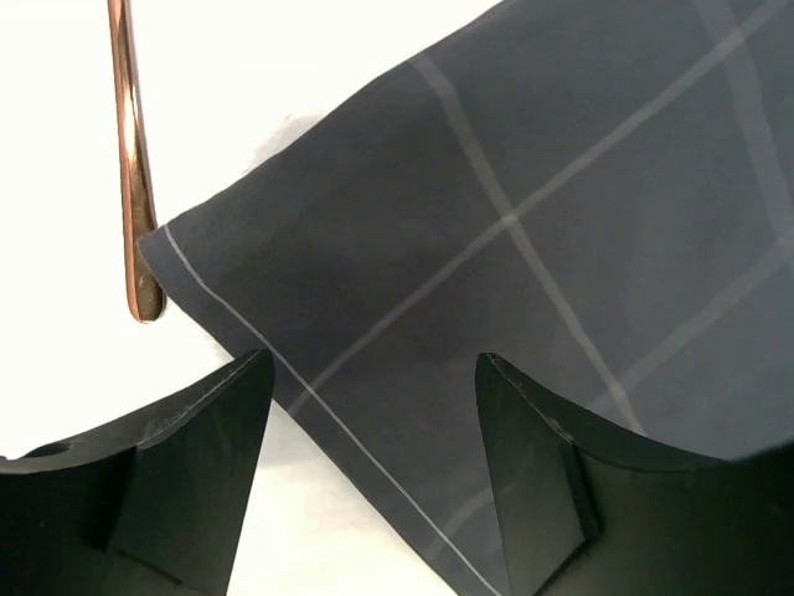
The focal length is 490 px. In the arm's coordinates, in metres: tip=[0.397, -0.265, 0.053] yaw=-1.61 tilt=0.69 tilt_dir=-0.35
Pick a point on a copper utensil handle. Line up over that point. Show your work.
Copper utensil handle: at (129, 162)
Where the gripper would land: (362, 342)
Offset right in the picture ≈ -0.069 m
Offset up in the picture ≈ 0.059 m
Picture right, in the arm's axes = (cos(yaw), sin(yaw)) = (cos(-1.61), sin(-1.61)) = (-0.039, -0.999)
Picture up, in the arm's axes = (-sin(yaw), cos(yaw)) = (0.999, -0.039)
Move = offset right * picture right + offset up * picture up = -0.069 * (-0.039, -0.999) + 0.059 * (0.999, -0.039) = (0.062, 0.067) m
New position = tip + move = (0.397, -0.265) + (0.062, 0.067) = (0.459, -0.198) m
Distance to move = sqrt(0.062^2 + 0.067^2) = 0.091 m
Lined up before moving (within 0.02 m)? 0.091 >= 0.02, so no
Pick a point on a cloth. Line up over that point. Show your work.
Cloth: at (560, 224)
Where the gripper would land: (362, 342)
Offset right in the picture ≈ 0.070 m
Offset up in the picture ≈ 0.040 m
Picture right, in the arm's axes = (cos(yaw), sin(yaw)) = (cos(-1.61), sin(-1.61)) = (-0.039, -0.999)
Picture up, in the arm's axes = (-sin(yaw), cos(yaw)) = (0.999, -0.039)
Move = offset right * picture right + offset up * picture up = 0.070 * (-0.039, -0.999) + 0.040 * (0.999, -0.039) = (0.037, -0.071) m
New position = tip + move = (0.397, -0.265) + (0.037, -0.071) = (0.434, -0.336) m
Distance to move = sqrt(0.037^2 + (-0.071)^2) = 0.080 m
Lined up before moving (within 0.02 m)? 0.080 >= 0.02, so no
